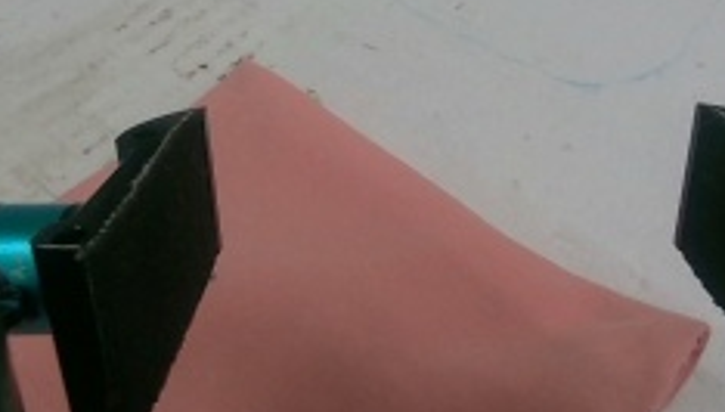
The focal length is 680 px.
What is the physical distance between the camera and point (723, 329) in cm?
16.5

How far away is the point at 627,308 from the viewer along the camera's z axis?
17.0 centimetres

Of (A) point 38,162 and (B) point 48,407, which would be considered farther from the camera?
(A) point 38,162

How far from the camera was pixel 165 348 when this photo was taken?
8.6 cm

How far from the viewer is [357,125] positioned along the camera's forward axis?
214 millimetres

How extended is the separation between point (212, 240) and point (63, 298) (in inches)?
1.49

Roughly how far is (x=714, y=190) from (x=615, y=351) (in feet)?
0.245

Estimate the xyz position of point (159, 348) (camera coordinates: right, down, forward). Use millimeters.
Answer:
(-25, 17, 84)

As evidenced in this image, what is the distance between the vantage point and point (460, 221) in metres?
0.189

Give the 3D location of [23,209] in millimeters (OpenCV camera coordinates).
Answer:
(-40, 0, 80)

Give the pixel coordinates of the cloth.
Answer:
(391,354)

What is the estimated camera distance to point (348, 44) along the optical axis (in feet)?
0.780

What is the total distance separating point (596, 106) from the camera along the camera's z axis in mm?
211

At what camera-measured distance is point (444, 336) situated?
16.8cm

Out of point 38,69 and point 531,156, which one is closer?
point 531,156

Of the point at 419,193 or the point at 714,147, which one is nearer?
the point at 714,147

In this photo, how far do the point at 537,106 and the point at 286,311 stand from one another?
10.3cm

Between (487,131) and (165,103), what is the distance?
107mm
